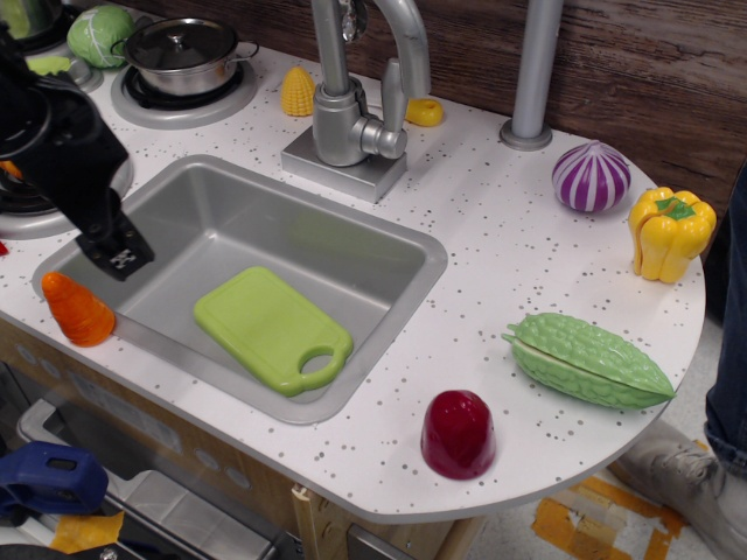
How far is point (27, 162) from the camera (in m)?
0.34
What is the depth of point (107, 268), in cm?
38.2
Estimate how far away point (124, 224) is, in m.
0.37
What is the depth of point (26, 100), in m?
0.32
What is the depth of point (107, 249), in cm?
36.5
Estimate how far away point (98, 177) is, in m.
0.36
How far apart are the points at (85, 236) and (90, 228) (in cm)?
0.5
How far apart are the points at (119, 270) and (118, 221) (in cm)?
4.3
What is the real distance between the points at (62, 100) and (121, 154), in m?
0.04
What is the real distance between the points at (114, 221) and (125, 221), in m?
0.006
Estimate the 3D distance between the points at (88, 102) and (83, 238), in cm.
7.2
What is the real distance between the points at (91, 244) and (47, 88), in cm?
7.9
